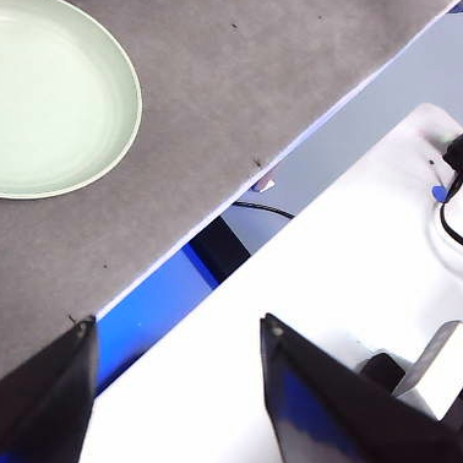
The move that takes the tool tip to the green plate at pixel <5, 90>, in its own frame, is 138 mm left, 14 mm up and 338 mm forward.
